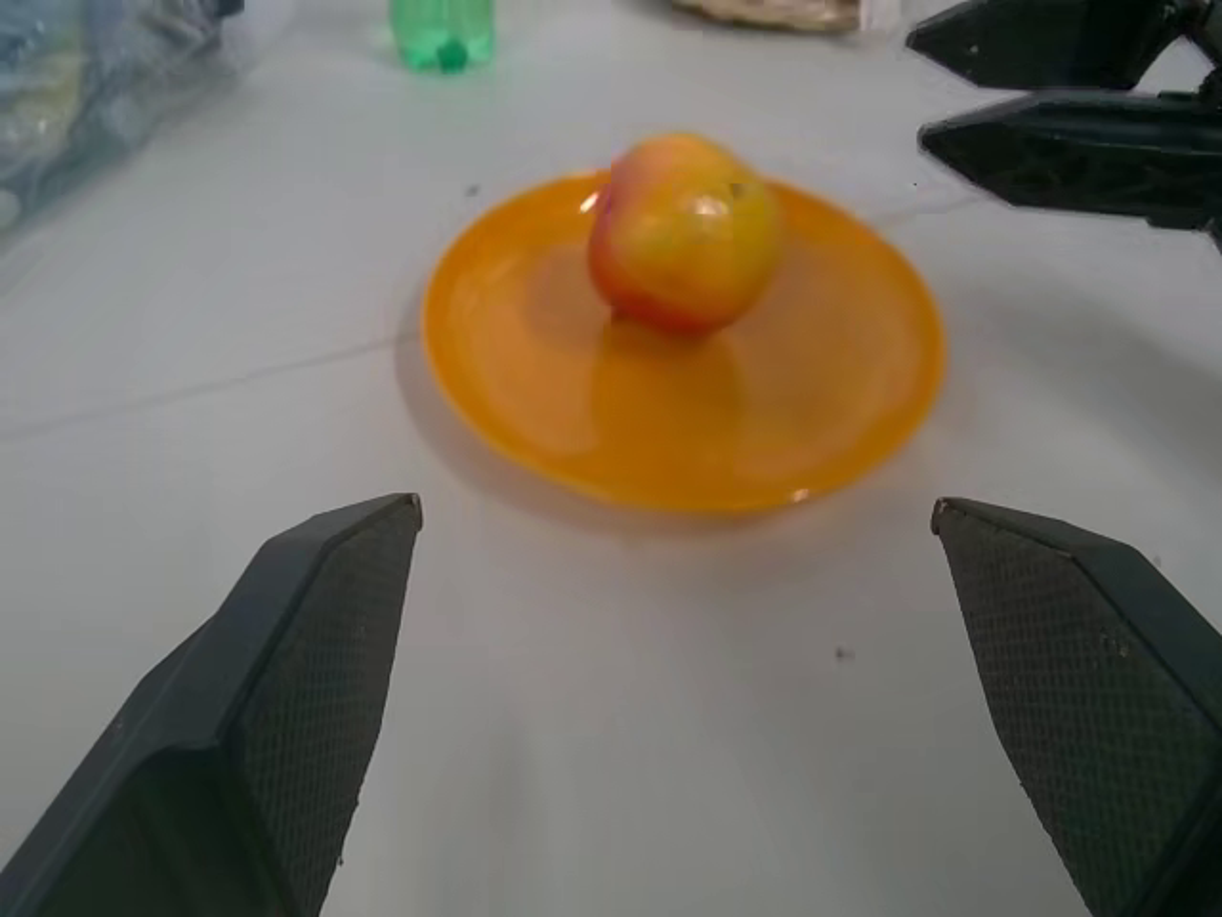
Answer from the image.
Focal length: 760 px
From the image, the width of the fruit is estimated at 2.8 inches.
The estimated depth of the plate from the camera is 10.8 inches.
